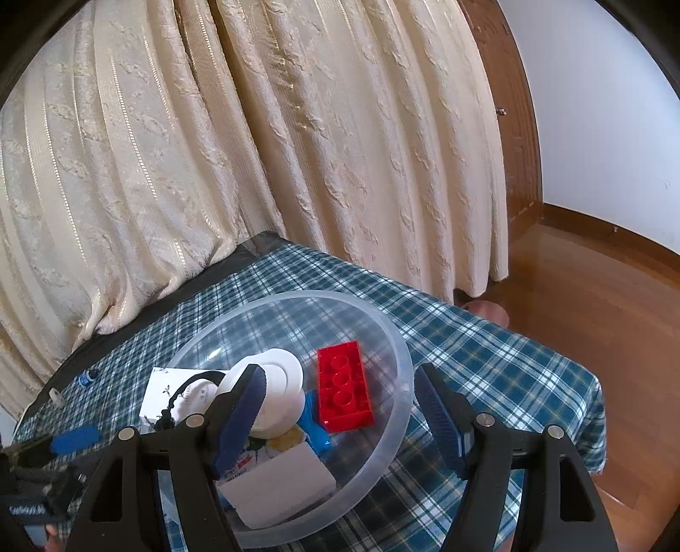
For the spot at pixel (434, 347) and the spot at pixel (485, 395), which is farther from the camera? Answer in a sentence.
The spot at pixel (434, 347) is deeper.

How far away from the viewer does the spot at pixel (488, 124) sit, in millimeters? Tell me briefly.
762 mm.

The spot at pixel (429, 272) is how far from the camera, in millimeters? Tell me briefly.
Around 1020 mm.

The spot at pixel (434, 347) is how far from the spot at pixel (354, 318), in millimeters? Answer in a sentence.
The distance is about 84 mm.

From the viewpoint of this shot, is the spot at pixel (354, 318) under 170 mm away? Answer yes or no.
no

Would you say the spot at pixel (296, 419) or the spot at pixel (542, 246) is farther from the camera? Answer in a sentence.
The spot at pixel (542, 246) sits farther back.

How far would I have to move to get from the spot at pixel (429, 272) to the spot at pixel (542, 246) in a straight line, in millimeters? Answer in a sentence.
That's roughly 1152 mm.

